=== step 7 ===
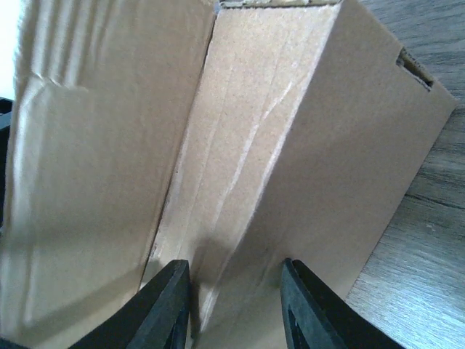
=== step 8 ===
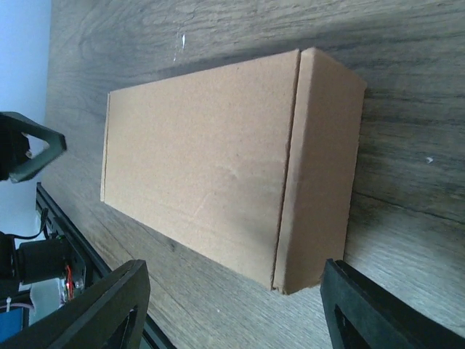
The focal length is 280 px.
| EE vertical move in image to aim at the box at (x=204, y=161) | Up |
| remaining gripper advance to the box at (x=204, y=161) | 5.4 centimetres |
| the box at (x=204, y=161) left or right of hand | Left |
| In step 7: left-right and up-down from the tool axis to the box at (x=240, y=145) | Right by 0.1 centimetres; up by 4.6 centimetres |
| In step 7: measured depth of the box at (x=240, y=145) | 7.6 centimetres |
